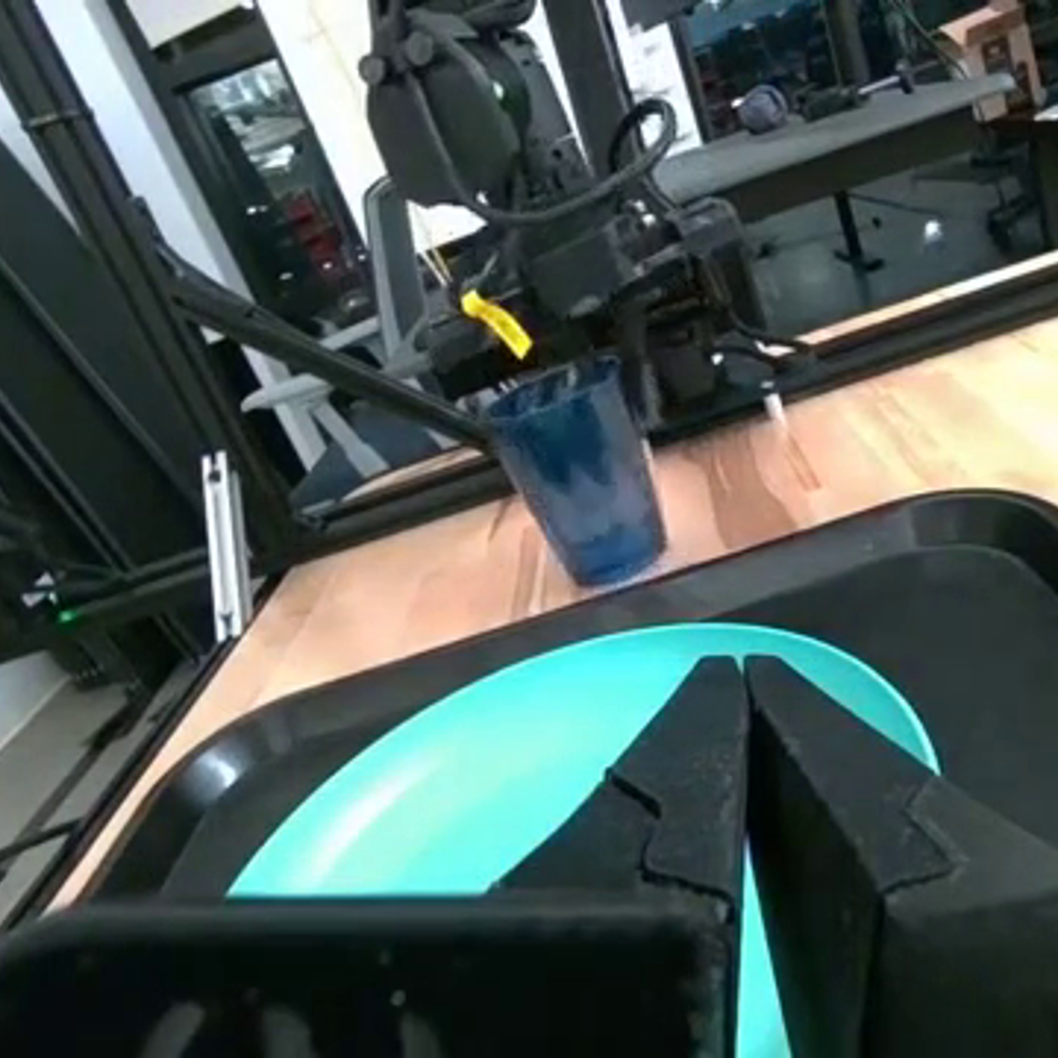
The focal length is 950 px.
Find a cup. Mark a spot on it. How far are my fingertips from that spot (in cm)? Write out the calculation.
Where the fingertips would meet: at (748, 694), depth: about 10.9 cm
Cup: at (580, 468), depth: about 50.9 cm
Ahead = object depth - fingertip depth = 50.9 - 10.9 = 40.0 cm
Right of the fingertips: about -5.1 cm
Down from the fingertips: about -5.2 cm
Distance = sqrt(ahead^2 + right^2 + down^2) = sqrt(40.0^2 + (-5.1)^2 + (-5.2)^2) = 40.7 cm
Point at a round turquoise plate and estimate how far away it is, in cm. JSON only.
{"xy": [436, 780], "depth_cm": 39.2}
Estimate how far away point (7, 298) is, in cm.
253.4
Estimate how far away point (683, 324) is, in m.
0.723
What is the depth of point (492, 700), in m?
0.411
